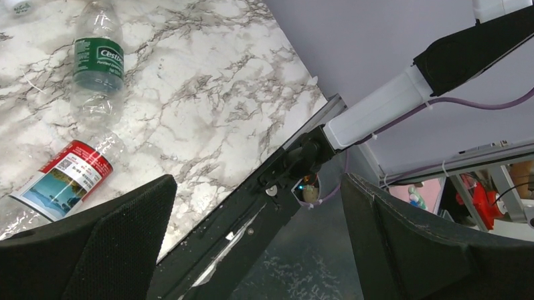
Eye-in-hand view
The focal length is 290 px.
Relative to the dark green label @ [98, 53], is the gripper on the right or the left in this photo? right
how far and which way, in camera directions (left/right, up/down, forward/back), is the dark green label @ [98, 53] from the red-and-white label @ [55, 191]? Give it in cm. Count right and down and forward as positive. [0.5, -18.2, 7.5]
